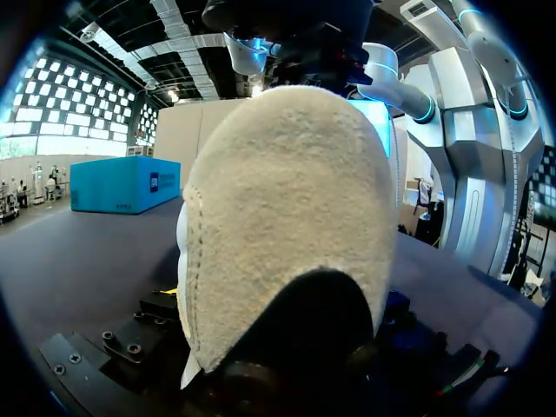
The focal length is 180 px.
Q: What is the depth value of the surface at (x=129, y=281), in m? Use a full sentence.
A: Relative to the camera, the surface at (x=129, y=281) sits at a depth of 0.126 metres.
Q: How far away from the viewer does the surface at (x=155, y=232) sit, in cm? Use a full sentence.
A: Measured from the camera, the surface at (x=155, y=232) is 26.3 centimetres away.
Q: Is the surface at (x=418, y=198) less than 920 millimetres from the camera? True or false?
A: false
